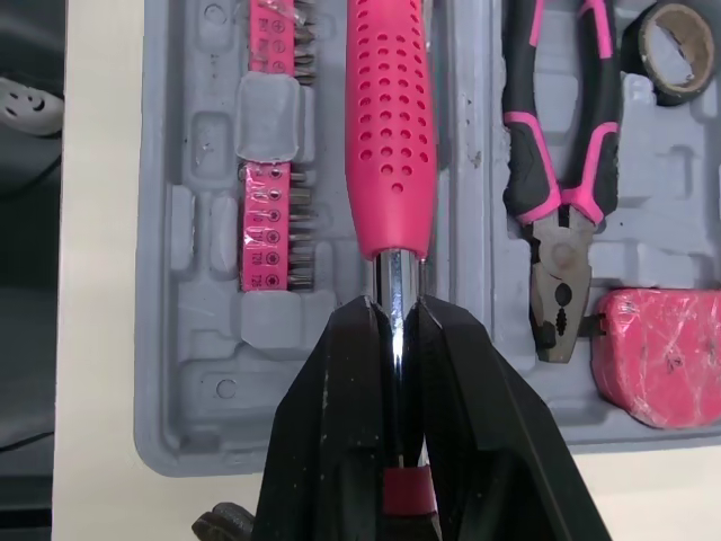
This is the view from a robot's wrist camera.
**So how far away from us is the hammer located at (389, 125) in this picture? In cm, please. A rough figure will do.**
about 10 cm

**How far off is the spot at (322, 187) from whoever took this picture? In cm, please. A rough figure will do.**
about 16 cm

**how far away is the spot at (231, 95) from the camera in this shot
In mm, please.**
about 163 mm

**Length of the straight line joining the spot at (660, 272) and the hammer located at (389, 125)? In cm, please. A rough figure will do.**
about 15 cm

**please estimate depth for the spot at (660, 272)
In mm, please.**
about 186 mm

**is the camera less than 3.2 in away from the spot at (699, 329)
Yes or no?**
no

